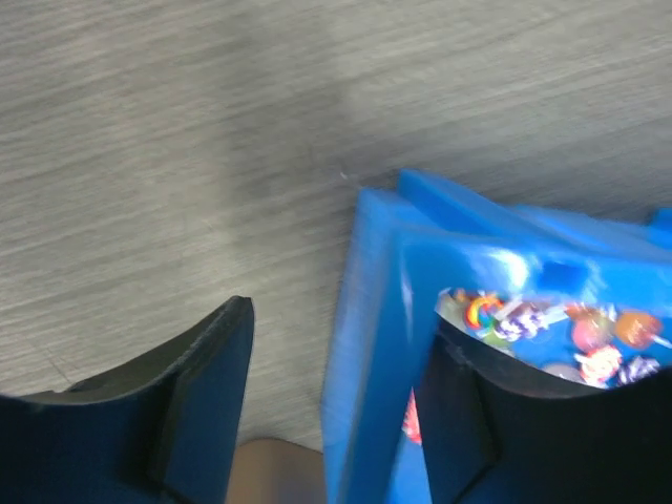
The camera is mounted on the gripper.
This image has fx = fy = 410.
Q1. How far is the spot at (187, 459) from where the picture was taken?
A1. About 8.1cm from the camera.

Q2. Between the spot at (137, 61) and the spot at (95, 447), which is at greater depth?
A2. The spot at (137, 61), I'd say.

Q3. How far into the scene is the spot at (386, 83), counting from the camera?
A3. Approximately 17.4cm.

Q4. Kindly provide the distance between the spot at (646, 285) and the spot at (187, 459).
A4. Somewhere around 11.7cm.

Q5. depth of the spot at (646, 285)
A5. The depth is 10.6cm.

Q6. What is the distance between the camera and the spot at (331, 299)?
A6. About 20.8cm from the camera.

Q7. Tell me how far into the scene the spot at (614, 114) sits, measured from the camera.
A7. Roughly 18.9cm.

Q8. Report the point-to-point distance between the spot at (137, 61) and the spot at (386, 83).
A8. I'd say 10.1cm.

